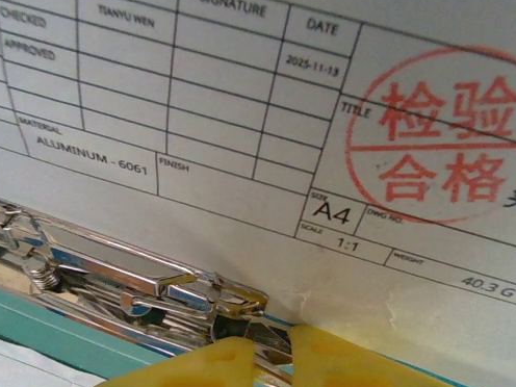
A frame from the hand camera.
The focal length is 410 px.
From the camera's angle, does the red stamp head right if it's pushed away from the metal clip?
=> yes
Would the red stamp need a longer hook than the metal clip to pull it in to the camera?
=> no
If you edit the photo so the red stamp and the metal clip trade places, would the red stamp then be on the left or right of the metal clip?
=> left
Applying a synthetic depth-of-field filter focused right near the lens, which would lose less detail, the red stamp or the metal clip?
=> the red stamp
